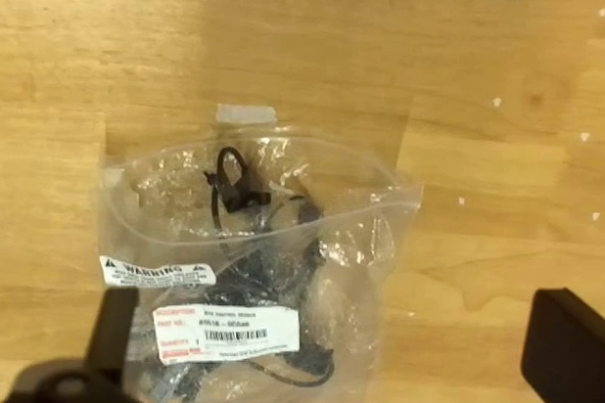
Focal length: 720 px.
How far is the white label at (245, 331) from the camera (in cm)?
57.5
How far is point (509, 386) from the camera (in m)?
0.619
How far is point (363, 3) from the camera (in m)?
0.448
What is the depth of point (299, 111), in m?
0.485
